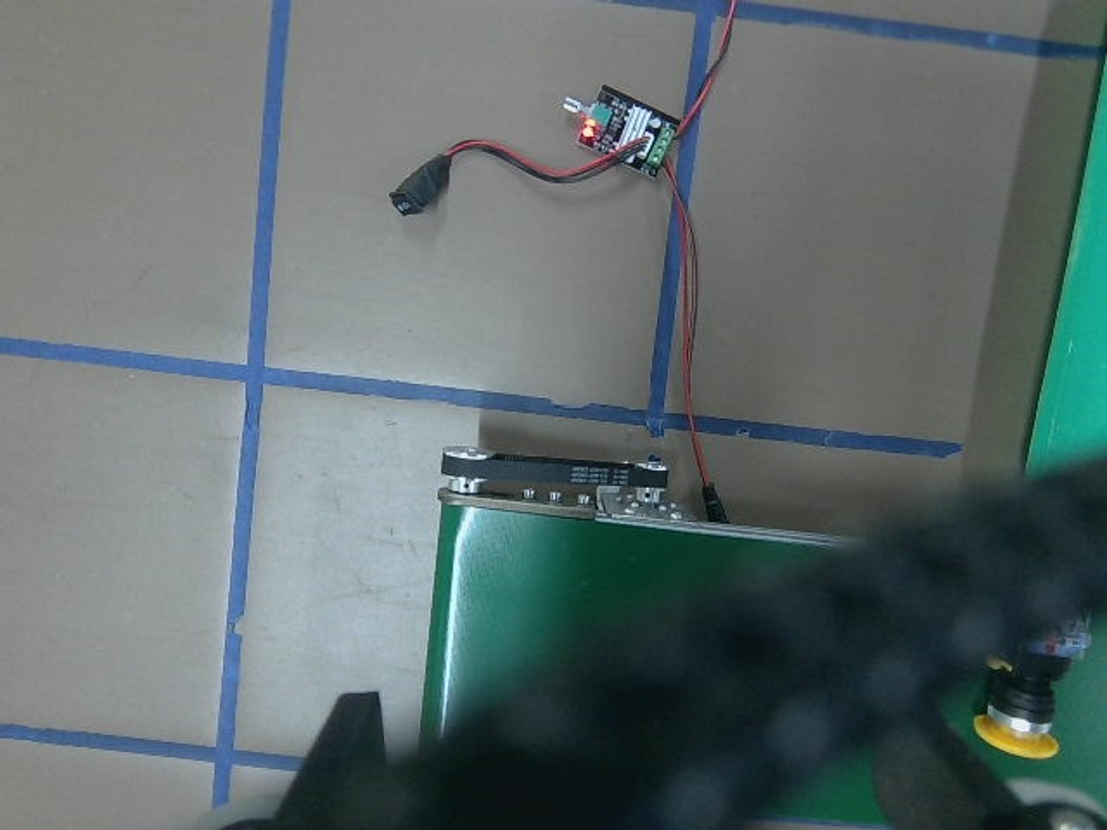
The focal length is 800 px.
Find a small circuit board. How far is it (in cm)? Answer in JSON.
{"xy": [616, 120], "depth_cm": 45.4}
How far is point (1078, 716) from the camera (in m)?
0.425
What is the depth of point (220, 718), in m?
0.493
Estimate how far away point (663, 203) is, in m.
0.465
